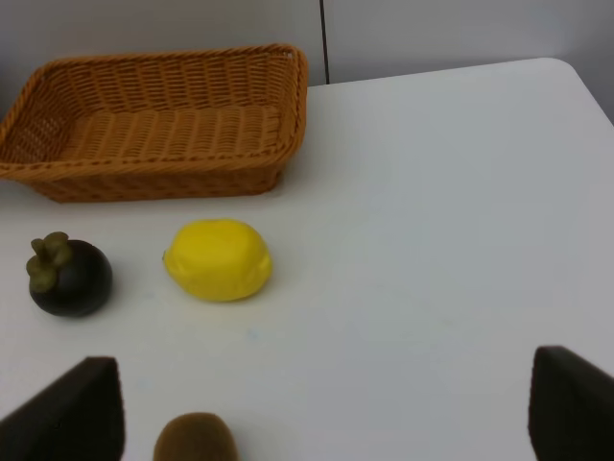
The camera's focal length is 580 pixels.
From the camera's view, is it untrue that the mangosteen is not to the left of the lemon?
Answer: yes
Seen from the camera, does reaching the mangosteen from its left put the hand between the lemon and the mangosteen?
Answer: no
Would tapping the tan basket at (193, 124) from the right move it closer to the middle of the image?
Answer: no
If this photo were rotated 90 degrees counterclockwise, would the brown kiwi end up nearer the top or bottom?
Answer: bottom
